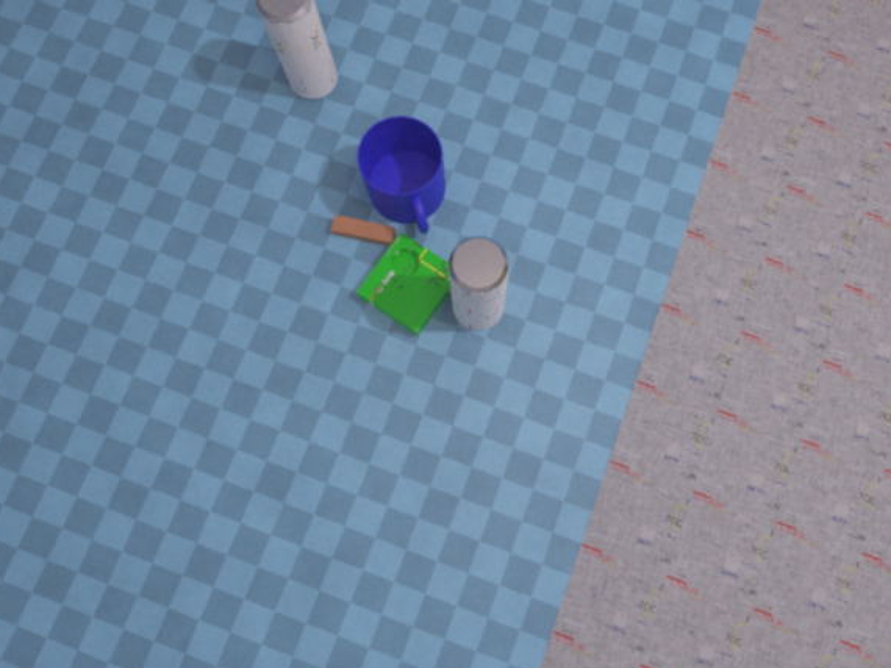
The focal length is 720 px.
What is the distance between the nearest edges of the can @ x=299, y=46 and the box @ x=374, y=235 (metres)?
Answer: About 0.142 m
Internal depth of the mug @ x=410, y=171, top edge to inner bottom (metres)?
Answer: About 0.067 m
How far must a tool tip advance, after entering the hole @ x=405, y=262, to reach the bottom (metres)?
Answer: About 0.010 m
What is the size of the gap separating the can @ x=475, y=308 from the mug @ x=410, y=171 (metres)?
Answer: About 0.060 m
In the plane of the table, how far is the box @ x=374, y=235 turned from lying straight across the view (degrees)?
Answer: About 13 deg
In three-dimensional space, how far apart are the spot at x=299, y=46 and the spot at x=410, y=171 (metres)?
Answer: About 0.162 m
